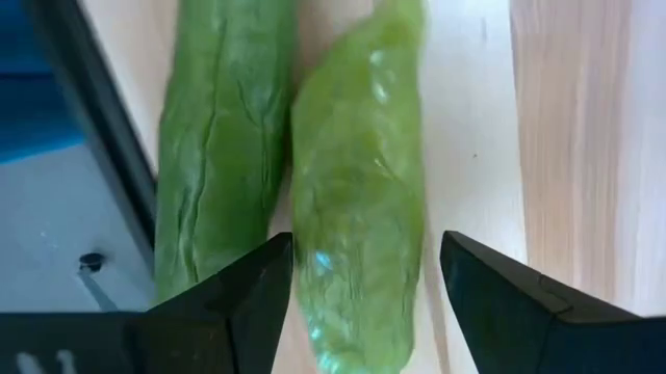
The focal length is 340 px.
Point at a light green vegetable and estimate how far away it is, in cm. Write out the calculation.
Pixel: (357, 186)
Edge pixels: (292, 186), (423, 186)
Span in the image = 423 − 292 = 131 px
Physical span ≈ 4.1 cm
Distance = focal length × physical span / span in the image = 340 × 4.1 / 131 = 10.6 cm
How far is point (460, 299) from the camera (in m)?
0.091
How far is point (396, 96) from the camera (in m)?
0.099
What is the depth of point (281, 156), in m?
0.112
